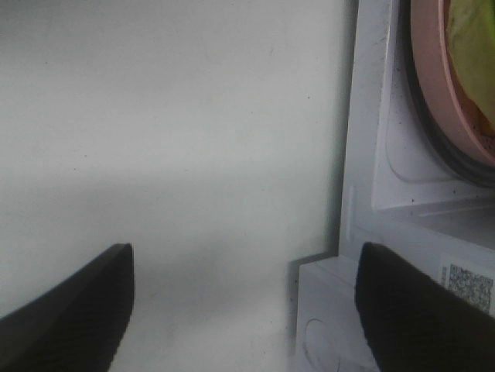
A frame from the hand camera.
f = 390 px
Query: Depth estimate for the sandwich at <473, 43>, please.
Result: 23.8 cm.
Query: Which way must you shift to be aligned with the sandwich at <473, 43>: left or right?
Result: Right.
